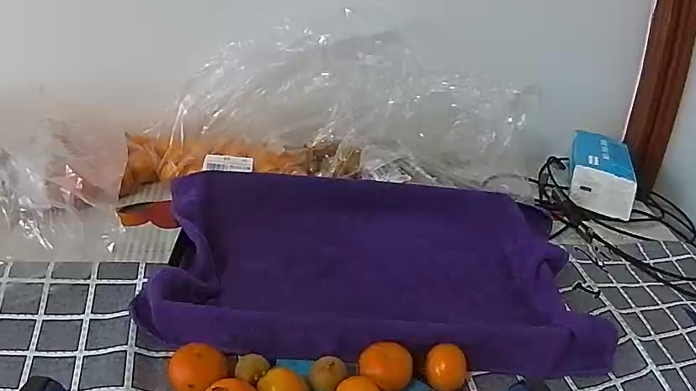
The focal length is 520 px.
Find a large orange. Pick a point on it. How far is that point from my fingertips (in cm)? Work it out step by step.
Where the fingertips would meet: at (287, 368), depth: about 13.1 cm
Large orange: at (387, 364), depth: about 34.6 cm
Forward = object depth - fingertip depth = 34.6 - 13.1 = 21.5 cm
Right of the fingertips: about 6.9 cm
Down from the fingertips: about 5.6 cm
Straight-line distance = sqrt(forward^2 + right^2 + down^2) = sqrt(21.5^2 + 6.9^2 + 5.6^2) = 23.3 cm
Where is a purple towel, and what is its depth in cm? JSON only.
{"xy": [298, 266], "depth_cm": 46.3}
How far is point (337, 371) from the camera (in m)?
0.345
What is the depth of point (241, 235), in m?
0.498
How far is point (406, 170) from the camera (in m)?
0.557
